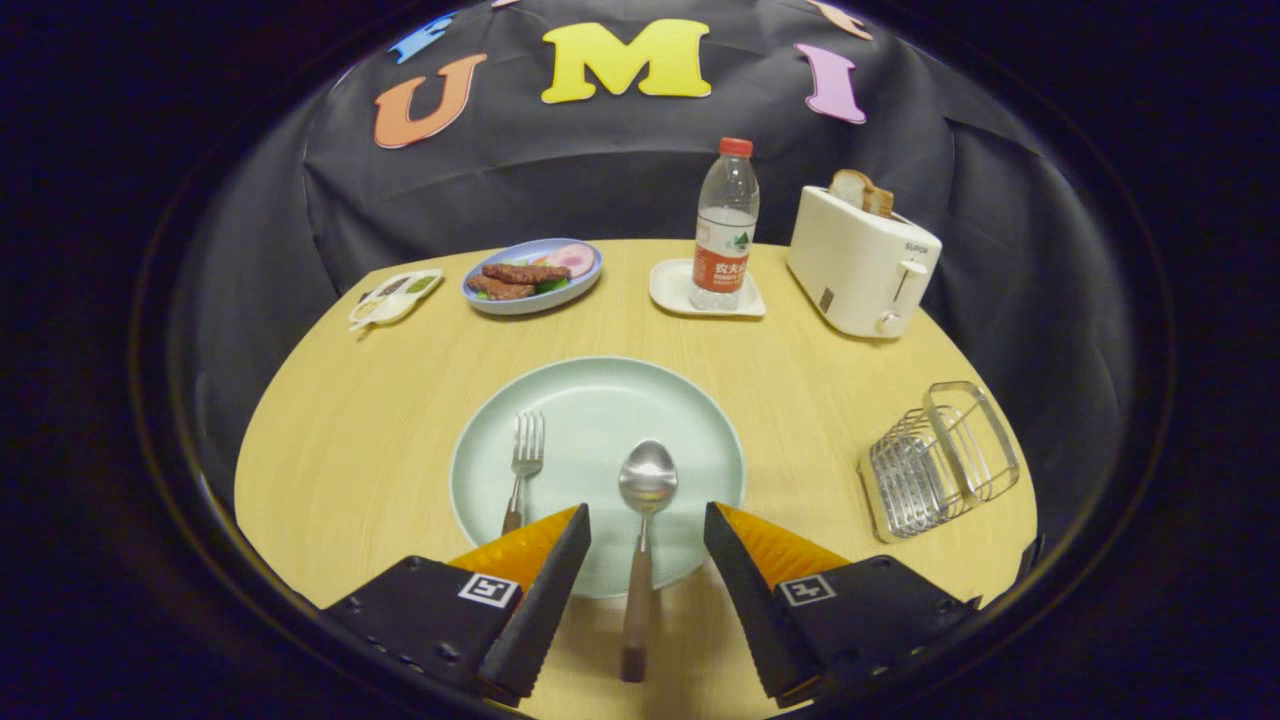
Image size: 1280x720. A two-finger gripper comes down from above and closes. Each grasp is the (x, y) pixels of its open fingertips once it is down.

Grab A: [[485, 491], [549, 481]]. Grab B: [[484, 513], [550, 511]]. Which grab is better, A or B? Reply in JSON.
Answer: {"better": "B", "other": "slips"}

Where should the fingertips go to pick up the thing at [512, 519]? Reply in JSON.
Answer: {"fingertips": [[490, 510], [544, 513]]}

